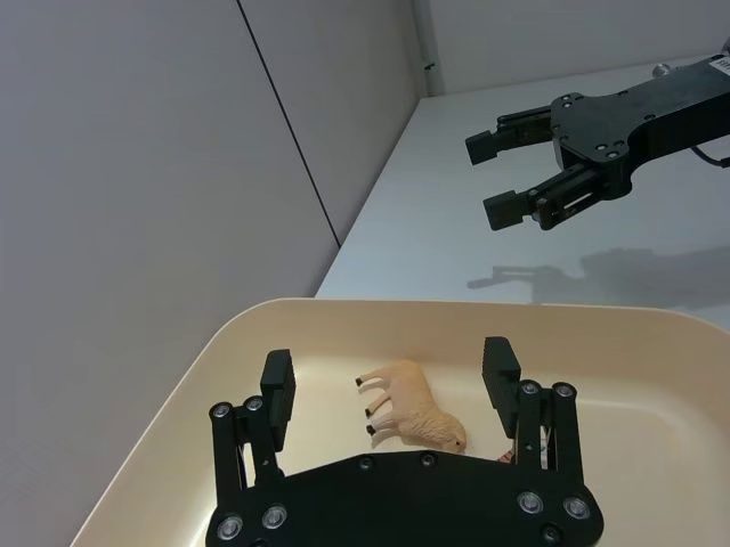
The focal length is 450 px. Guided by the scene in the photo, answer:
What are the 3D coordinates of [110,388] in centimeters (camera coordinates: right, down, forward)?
(-15.6, 7.4, 27.1)

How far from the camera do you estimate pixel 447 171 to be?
0.640m

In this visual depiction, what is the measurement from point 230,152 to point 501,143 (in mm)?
217

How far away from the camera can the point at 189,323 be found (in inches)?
13.05

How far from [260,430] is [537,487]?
8.7 cm

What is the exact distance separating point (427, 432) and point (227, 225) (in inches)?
8.86

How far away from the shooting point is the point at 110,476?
0.887 ft

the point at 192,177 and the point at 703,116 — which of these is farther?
the point at 192,177

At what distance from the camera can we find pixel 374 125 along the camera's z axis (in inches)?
26.31

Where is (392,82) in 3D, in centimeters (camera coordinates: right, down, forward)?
(4.3, -30.8, 74.9)

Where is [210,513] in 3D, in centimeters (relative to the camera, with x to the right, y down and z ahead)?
(-11.0, 17.4, 31.4)

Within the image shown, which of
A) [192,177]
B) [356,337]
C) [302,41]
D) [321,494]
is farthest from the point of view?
[302,41]

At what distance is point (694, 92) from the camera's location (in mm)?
257

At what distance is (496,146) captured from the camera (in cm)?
32.5

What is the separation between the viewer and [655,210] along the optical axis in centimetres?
46.1

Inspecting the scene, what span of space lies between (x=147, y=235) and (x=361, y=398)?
0.663 feet

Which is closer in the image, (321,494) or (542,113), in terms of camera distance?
(321,494)

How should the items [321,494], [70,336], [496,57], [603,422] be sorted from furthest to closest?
[496,57], [603,422], [70,336], [321,494]

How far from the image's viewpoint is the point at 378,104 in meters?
0.683

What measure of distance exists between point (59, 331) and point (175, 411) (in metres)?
0.099

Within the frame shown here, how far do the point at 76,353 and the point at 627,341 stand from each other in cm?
33.6

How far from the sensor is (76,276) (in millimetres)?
251

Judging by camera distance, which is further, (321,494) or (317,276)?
(317,276)
